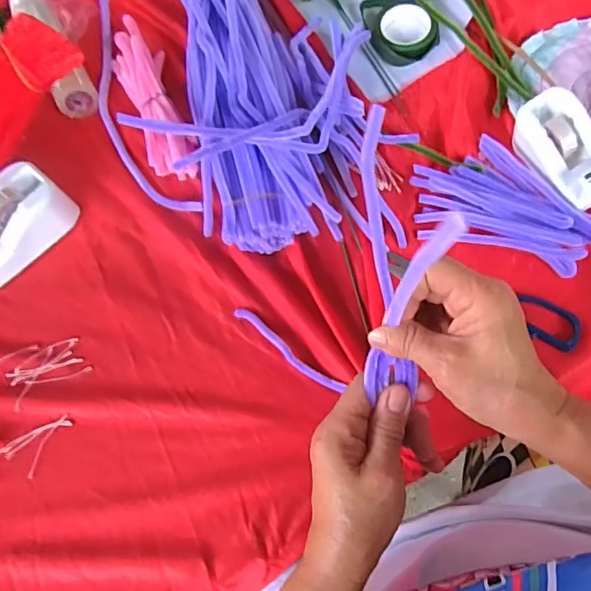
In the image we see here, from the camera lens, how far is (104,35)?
1.954 feet

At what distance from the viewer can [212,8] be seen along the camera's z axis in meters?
0.526

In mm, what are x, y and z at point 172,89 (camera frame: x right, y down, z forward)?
(-113, -195, 554)

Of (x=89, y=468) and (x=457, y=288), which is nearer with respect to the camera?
(x=457, y=288)

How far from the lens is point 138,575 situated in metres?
0.415

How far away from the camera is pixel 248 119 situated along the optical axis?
48.6cm

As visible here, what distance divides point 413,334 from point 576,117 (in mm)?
298

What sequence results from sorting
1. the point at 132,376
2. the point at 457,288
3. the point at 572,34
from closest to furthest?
the point at 457,288
the point at 132,376
the point at 572,34

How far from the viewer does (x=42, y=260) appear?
0.512 m

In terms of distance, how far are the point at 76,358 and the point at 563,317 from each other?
0.425m

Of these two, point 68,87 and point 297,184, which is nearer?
point 297,184

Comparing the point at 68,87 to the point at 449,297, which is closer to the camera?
the point at 449,297

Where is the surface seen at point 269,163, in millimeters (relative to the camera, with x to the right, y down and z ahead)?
(-18, -109, 470)

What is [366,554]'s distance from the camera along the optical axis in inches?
10.92

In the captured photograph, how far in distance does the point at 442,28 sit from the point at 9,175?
41.9 cm

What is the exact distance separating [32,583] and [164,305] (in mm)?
245

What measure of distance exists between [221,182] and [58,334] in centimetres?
20.1

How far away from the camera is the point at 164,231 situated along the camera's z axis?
0.510 m

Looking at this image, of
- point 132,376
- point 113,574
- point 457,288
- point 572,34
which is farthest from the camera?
point 572,34

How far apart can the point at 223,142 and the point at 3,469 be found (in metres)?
0.323

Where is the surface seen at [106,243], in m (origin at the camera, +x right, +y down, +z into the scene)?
(-0.166, -0.044, 0.514)

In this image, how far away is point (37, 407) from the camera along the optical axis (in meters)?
0.478

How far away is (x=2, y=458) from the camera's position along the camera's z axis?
1.520ft
